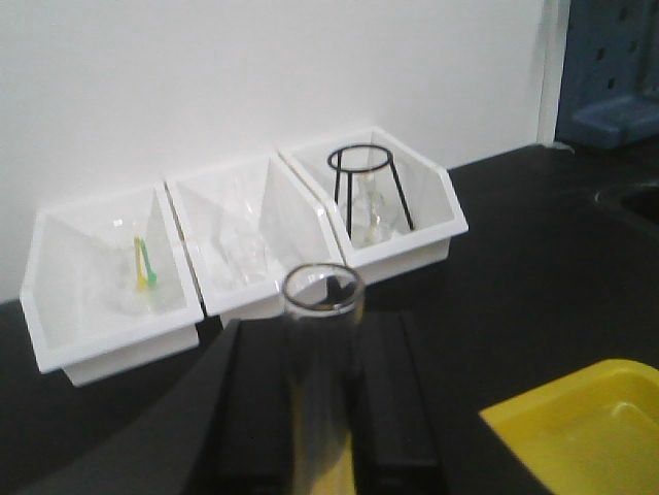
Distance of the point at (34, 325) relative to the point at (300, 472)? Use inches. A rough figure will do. 18 in.
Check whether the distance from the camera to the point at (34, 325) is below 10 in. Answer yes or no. No.
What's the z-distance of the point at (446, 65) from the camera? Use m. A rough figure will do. 0.76 m.
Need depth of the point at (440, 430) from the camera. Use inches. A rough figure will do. 3 in.
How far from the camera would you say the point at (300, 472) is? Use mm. 100 mm.
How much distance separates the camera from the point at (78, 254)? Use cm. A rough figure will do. 65 cm.
